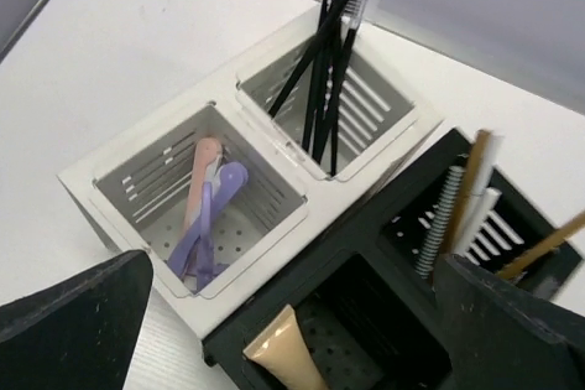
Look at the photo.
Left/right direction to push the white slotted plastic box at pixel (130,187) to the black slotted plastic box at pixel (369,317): right.
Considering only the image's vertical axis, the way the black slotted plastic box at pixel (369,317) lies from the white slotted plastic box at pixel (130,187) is down.
